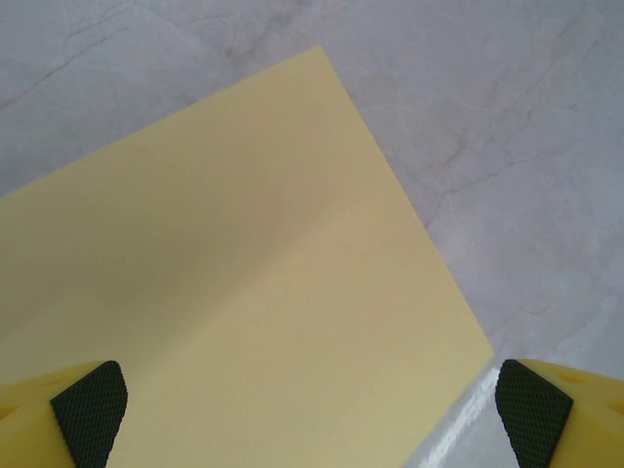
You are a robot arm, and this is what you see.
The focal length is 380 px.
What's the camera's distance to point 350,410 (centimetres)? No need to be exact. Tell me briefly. The camera is separated from point 350,410 by 17 cm.
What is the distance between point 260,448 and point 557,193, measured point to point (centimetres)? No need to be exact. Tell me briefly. Measured point to point, point 260,448 and point 557,193 are 24 cm apart.
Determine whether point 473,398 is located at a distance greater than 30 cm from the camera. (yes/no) no
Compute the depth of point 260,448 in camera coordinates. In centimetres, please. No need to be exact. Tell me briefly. Along the camera's viewing axis, point 260,448 is 15 cm out.
